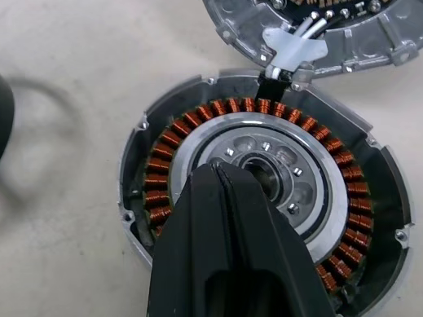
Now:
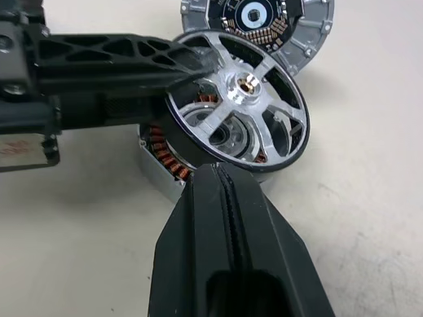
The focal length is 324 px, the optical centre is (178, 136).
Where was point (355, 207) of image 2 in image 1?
out of view
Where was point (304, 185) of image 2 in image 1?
[418, 257]
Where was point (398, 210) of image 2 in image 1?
out of view
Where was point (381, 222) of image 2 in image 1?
out of view
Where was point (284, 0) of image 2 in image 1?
out of view
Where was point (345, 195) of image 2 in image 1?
out of view
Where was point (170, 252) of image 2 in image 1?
on the gripper
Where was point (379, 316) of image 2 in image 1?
out of view
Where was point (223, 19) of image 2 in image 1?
out of view
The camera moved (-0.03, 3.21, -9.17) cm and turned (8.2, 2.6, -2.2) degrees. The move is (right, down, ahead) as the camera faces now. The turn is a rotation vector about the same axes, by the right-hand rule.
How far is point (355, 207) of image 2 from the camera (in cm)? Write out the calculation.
Match in image 1: out of view, so can't triangulate
Depth by eye ≈ 19.5 cm
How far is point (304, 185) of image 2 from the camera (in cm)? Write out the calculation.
Match in image 1: (418, 257)
Lens distortion: small
Corrected for the turn = (418, 257) rotated by (-8.2, -2.6, 2.2) degrees = (405, 318)
Shift in y = 318 - 185 = 133 px
Pixels from centre = 318 - 136 = 182 px
Depth = (focal length · move down - pixels from centre · move ahead) / shift = (324 · 3.21 - 182 · (-9.17)) / 133 = (1040.04 - (-1668.94)) / 133 = 2708.98 / 133 = 20.4 cm
